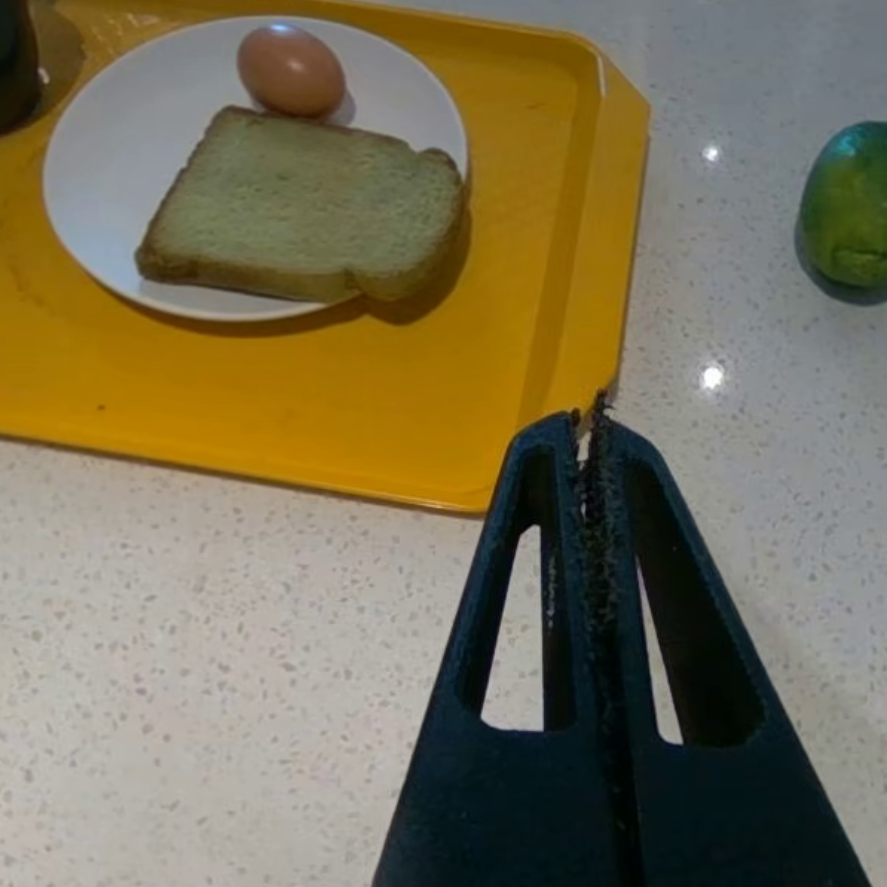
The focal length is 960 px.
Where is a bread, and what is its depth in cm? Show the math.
Position in the image: (308, 213)
Edges: (169, 189), (456, 237)
Span in pixels = sqrt((456 - 169)**2 + (237 - 189)**2) = 291 px
Physical span ~ 13.9 cm
Depth = focal length * physical span / span in pixels = 960 * 13.9 / 291 = 45.9 cm
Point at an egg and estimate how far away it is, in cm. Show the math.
Position in the image: (287, 64)
Edges: (238, 53), (345, 89)
Span in pixels = sqrt((345 - 238)**2 + (89 - 53)**2) = 113 px
Physical span ~ 5.5 cm
Depth = focal length * physical span / span in pixels = 960 * 5.5 / 113 = 46.7 cm
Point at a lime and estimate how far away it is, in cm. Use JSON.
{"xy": [875, 183], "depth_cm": 41.6}
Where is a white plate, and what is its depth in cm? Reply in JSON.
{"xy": [130, 131], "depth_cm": 47.4}
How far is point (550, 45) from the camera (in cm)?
51.9
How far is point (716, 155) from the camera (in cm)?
49.9
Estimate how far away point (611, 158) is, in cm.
45.6
